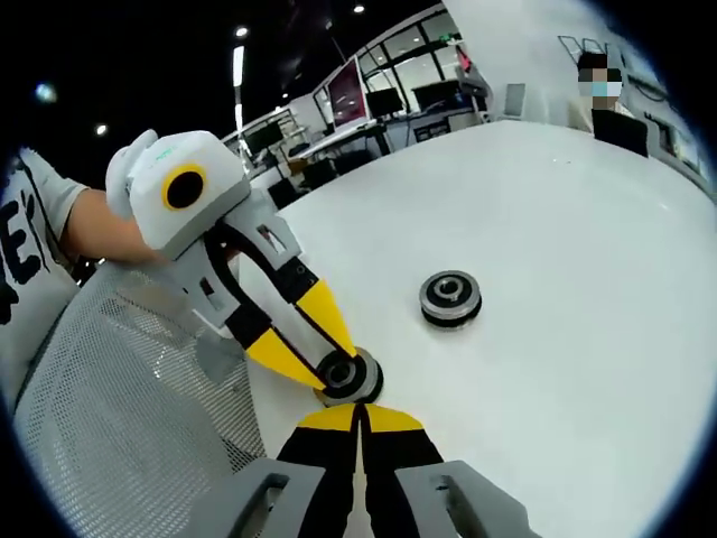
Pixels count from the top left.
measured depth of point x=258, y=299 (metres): 0.27
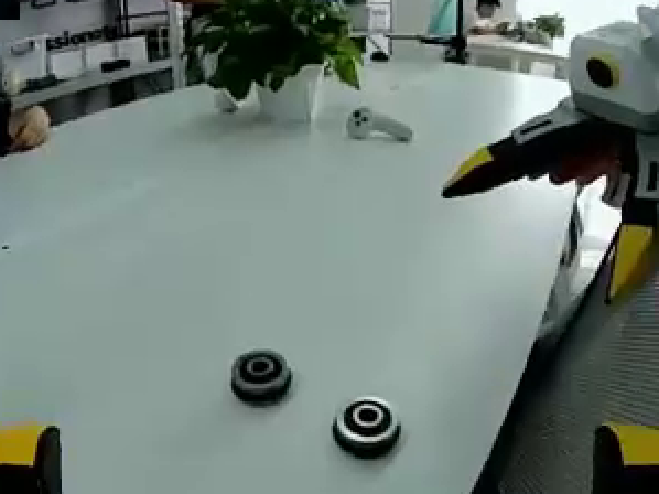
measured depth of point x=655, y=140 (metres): 0.28
